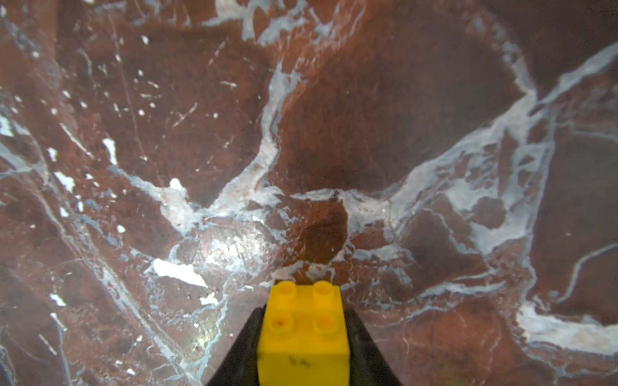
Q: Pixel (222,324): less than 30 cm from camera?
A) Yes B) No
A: A
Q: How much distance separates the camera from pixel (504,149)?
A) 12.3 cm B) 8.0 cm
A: B
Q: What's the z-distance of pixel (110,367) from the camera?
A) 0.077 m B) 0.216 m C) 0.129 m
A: C
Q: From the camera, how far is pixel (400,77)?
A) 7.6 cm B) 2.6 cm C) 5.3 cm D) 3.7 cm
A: A
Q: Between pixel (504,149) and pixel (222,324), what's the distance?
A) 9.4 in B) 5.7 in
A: B
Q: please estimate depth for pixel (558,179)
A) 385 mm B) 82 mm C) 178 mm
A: B
